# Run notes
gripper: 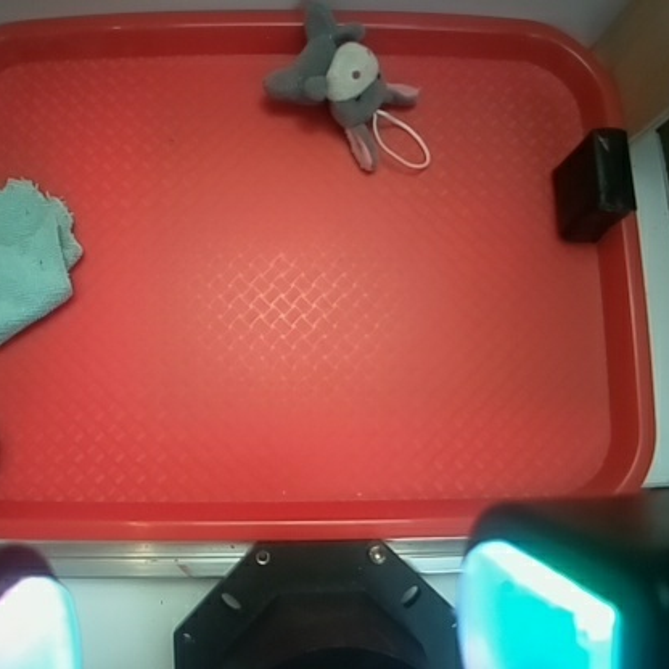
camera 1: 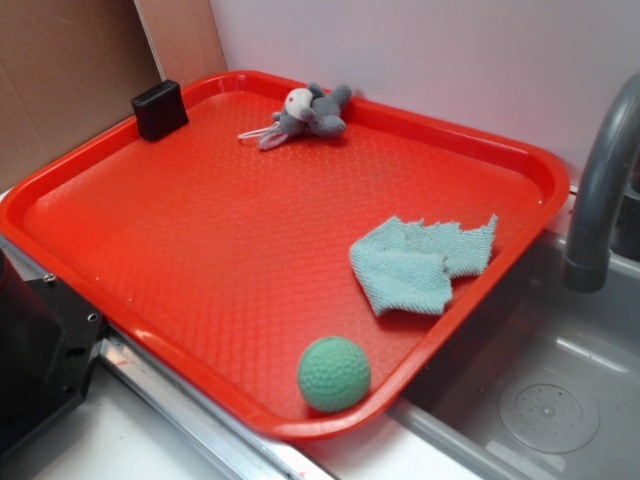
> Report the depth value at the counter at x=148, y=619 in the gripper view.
28.4 cm.
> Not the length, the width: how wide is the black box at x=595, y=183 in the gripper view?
4.3 cm.
